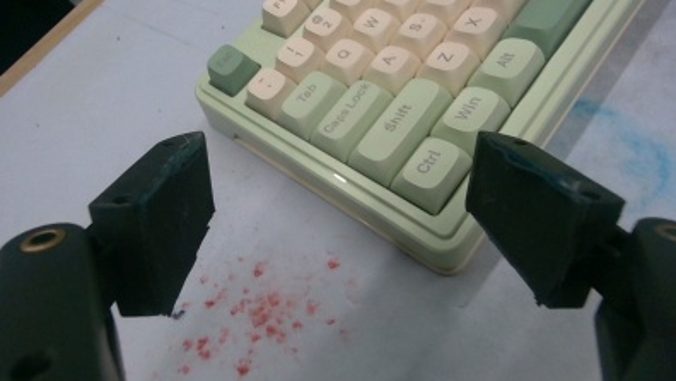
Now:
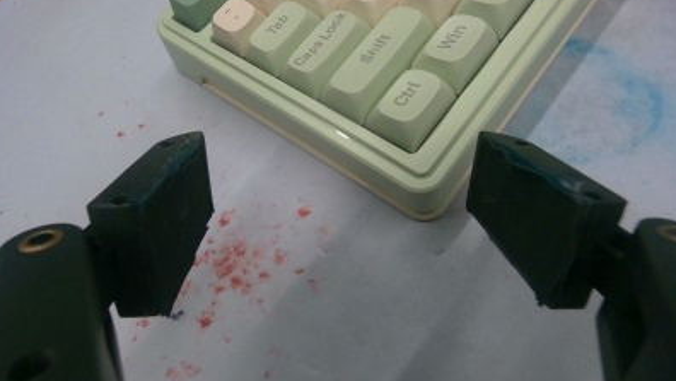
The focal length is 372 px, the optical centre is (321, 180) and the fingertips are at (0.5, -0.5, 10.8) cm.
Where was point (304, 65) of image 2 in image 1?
[333, 132]
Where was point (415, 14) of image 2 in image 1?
[433, 86]
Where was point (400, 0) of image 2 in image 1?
[418, 72]
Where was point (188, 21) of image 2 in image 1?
[224, 87]
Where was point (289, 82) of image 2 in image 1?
[318, 146]
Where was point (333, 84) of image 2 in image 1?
[360, 151]
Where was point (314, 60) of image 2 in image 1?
[342, 128]
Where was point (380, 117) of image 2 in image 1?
[404, 183]
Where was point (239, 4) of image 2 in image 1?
[271, 73]
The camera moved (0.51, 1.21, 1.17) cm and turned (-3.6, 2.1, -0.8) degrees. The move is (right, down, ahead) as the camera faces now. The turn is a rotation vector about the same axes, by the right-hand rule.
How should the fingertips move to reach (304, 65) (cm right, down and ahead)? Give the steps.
Same point in image 1: (333, 132)
Lens distortion: small
Corrected for the turn = (333, 132) rotated by (3.6, -2.1, 0.8) degrees = (320, 108)
Shift in y = 108 - 65 = 43 px
Pixels from centre = 108 - 180 = -72 px
Depth = (focal length * move down - pixels from centre * move ahead) / shift = (372 * 1.21 - (-72) * 1.17) / 43 = (450.12 - (-84.24)) / 43 = 534.36 / 43 = 12.4 cm
Right of the camera = (x - centre x) * depth / focal length = (304 - 321) * 12.4 / 372 = -0.6 cm
Down from the camera = (y - centre y) * depth / focal length = (65 - 180) * 12.4 / 372 = -3.8 cm
From the fingertips = (right, down, depth) - fingertips = (-0.6, -3.8, 12.4) - (0.5, -0.5, 10.8) = (-1.1, -3.3, 1.6) cm
Would the fingertips close on that exact spot? no
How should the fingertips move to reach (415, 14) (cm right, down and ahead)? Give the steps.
Same point in image 1: (433, 86)
Lens distortion: small
Corrected for the turn = (433, 86) rotated by (3.6, -2.1, 0.8) degrees = (422, 63)
Shift in y = 63 - 14 = 49 px
Pixels from centre = 63 - 180 = -117 px
Depth = (focal length * move down - pixels from centre * move ahead) / shift = (372 * 1.21 - (-117) * 1.17) / 49 = (450.12 - (-136.89)) / 49 = 587.01 / 49 = 12.0 cm
Right of the camera = (x - centre x) * depth / focal length = (415 - 321) * 12.0 / 372 = 3.0 cm
Down from the camera = (y - centre y) * depth / focal length = (14 - 180) * 12.0 / 372 = -5.4 cm
From the fingertips = (right, down, depth) - fingertips = (3.0, -5.4, 12.0) - (0.5, -0.5, 10.8) = (2.5, -4.9, 1.2) cm
Would the fingertips close on that exact spot? no
